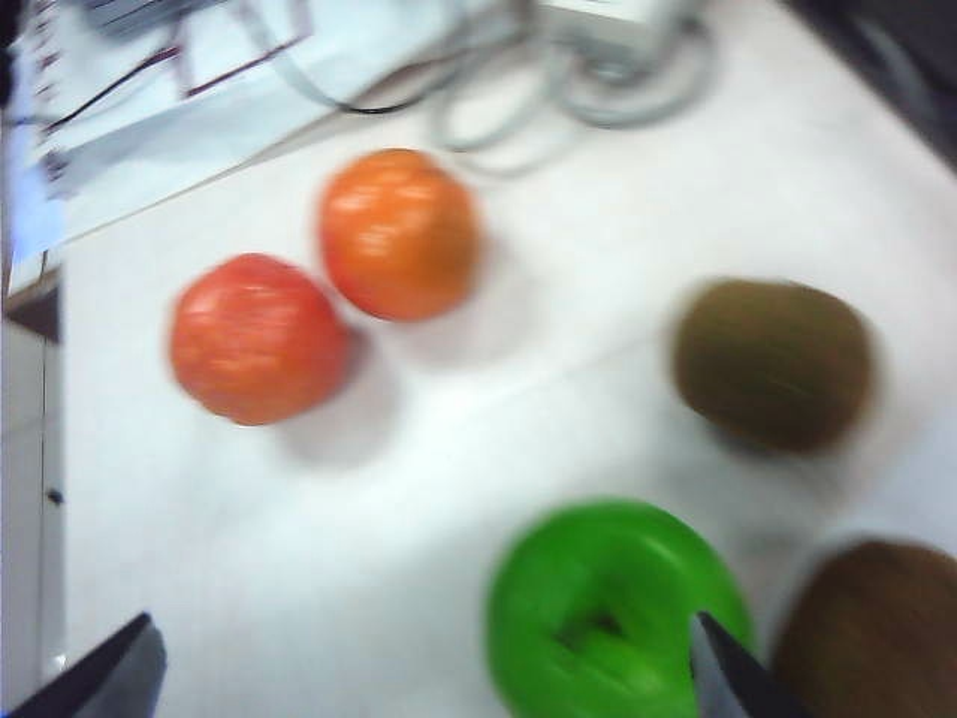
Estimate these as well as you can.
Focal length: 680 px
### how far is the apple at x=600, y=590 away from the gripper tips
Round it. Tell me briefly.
11 centimetres in a straight line.

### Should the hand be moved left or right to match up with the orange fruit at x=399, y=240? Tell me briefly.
Pretty sure it's left.

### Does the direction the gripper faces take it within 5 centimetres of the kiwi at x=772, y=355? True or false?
False.

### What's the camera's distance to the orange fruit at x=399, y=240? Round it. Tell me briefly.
28 centimetres.

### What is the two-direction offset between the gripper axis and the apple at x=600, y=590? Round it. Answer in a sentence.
It's 4 centimetres right and 8 centimetres down in the gripper's frame.

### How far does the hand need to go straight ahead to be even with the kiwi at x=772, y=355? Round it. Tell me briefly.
Something like 13 centimetres.

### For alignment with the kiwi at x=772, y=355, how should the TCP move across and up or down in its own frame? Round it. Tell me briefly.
Move 10 centimetres right and 4 centimetres down.

